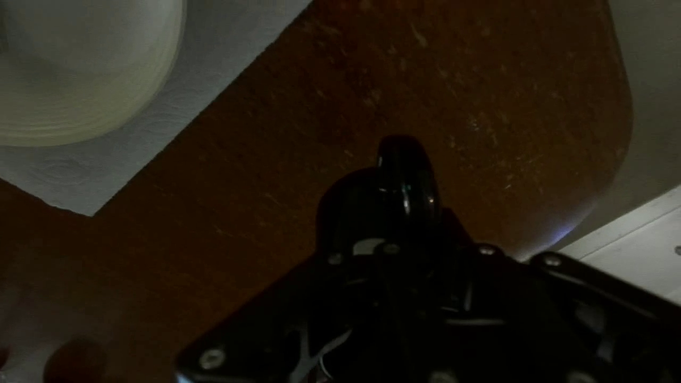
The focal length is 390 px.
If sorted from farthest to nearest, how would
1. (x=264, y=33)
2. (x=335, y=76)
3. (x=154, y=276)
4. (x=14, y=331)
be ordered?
(x=14, y=331)
(x=154, y=276)
(x=335, y=76)
(x=264, y=33)

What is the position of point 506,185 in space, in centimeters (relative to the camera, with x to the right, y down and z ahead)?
(14.5, -0.6, 34.7)

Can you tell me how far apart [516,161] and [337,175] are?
152 mm

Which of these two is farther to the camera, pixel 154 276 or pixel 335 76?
pixel 154 276

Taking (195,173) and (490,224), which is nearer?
(195,173)

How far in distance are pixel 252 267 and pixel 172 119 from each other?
165mm

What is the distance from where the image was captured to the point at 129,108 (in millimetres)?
233

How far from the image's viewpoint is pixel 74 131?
0.241 metres

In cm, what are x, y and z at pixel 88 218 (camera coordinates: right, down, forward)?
(-20.9, 2.1, 32.0)

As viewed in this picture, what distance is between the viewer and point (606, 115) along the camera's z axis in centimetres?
31.1

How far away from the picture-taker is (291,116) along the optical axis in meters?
0.279

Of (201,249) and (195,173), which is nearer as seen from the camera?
(195,173)

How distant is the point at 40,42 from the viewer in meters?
0.229

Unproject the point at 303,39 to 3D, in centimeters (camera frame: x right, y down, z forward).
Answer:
(-2.5, -9.7, 24.7)

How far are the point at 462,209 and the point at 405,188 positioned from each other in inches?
8.70

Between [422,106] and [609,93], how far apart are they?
0.146 metres

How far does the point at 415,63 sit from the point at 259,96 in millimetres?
109

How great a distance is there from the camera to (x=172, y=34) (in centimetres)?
21.4

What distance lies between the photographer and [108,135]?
0.876 feet

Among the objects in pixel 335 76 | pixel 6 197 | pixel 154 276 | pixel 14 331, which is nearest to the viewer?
pixel 335 76

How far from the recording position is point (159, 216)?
0.325 meters

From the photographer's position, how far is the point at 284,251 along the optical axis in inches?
14.41

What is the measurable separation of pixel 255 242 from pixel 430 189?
0.773ft
